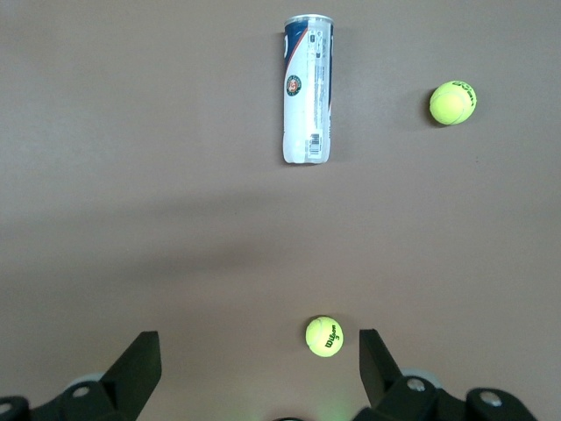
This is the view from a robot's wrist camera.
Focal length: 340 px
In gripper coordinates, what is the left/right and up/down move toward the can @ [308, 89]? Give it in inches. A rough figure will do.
2 in to the right; 8 in up.
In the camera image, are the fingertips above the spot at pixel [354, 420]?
Yes.
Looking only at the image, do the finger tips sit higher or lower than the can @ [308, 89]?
Lower.
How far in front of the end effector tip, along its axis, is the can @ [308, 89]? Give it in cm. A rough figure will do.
36 cm.
